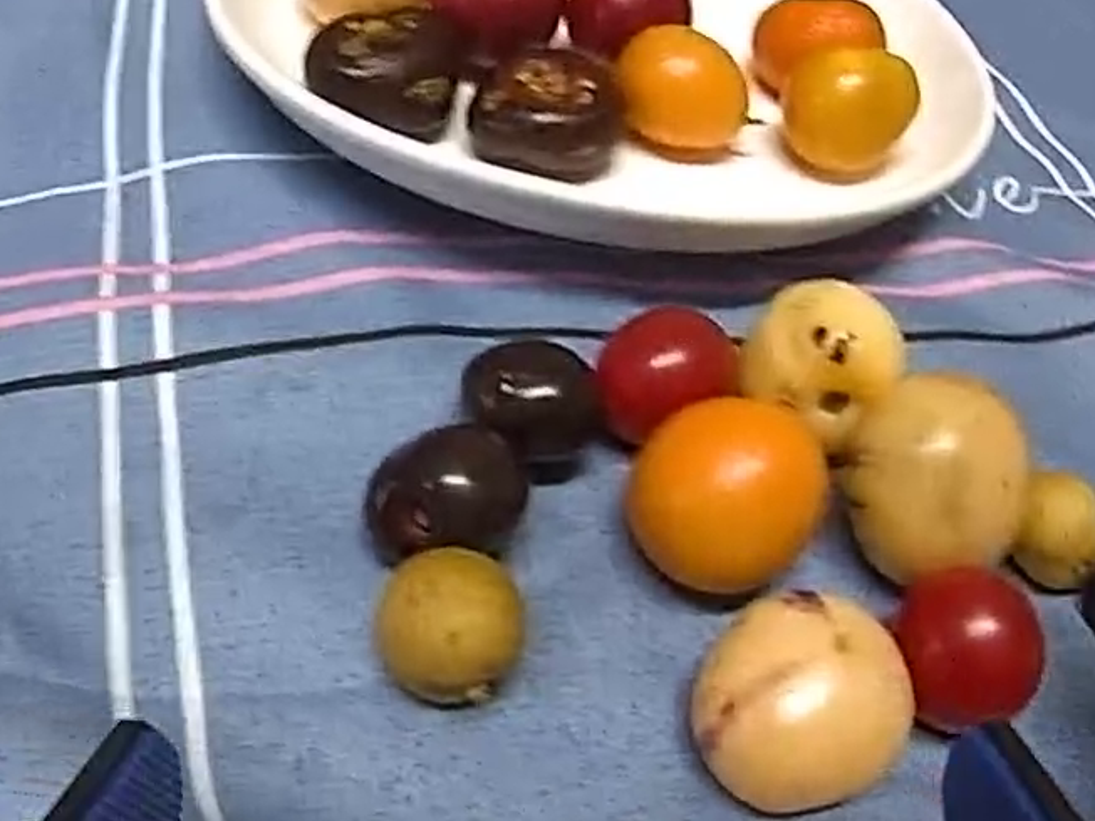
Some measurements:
**Question:** For a vector drawn from the large fruit seen at (730, 480) to the dark fruit seen at (451, 488) in image coordinates, does its horizontal component point right or left?
**Answer:** left

**Question:** Which side of the large fruit seen at (730, 480), right or left in the camera view, faces away from the dark fruit seen at (451, 488)?
**Answer:** right

